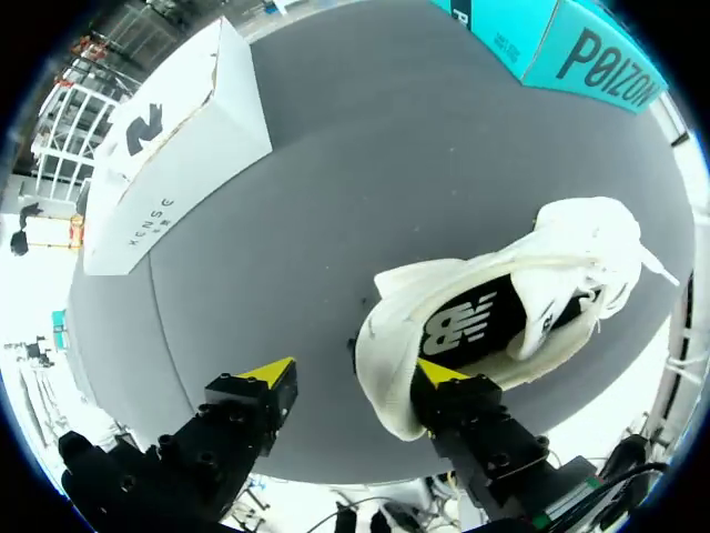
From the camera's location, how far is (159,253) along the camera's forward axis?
25.0cm

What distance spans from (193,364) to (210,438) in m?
0.26

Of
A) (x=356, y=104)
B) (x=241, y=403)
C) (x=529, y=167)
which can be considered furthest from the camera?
(x=356, y=104)

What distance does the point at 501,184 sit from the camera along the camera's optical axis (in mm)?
170

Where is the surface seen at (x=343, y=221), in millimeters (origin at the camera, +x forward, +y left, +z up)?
(197, 11, 44)

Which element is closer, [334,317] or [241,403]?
[241,403]

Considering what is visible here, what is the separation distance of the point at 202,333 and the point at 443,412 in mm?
274

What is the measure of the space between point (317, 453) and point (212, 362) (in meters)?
0.17

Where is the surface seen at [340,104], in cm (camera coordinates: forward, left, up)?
(19.7, 1.7, 17.4)

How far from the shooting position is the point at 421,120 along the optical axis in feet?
0.60

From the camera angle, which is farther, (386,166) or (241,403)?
(386,166)

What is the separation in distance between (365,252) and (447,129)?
0.14 meters

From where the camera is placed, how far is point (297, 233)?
0.673 feet

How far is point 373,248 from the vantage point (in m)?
0.19

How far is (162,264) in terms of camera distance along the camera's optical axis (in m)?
0.25

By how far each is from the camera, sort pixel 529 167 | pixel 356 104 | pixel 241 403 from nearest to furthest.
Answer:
pixel 241 403
pixel 529 167
pixel 356 104

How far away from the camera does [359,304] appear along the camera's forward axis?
19.6 centimetres

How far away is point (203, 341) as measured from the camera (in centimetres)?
23.3

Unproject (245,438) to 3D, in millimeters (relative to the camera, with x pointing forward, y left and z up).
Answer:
(61, 39, -58)

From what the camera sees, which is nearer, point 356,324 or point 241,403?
point 241,403

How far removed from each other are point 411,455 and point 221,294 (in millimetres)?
270

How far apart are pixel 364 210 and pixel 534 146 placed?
0.19 meters

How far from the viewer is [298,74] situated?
0.21 metres
